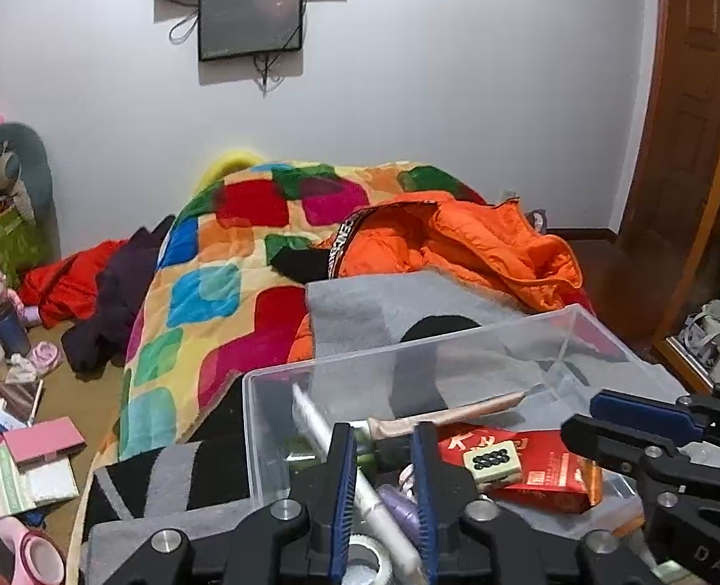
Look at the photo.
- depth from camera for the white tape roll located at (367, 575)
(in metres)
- 0.170 metres
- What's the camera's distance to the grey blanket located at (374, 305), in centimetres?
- 39.6 centimetres
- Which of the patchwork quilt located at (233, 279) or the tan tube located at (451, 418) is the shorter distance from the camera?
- the tan tube
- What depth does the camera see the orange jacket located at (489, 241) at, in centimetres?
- 50.6 centimetres
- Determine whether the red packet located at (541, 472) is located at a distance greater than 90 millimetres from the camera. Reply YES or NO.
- YES
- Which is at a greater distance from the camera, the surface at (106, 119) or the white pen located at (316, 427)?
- the surface at (106, 119)
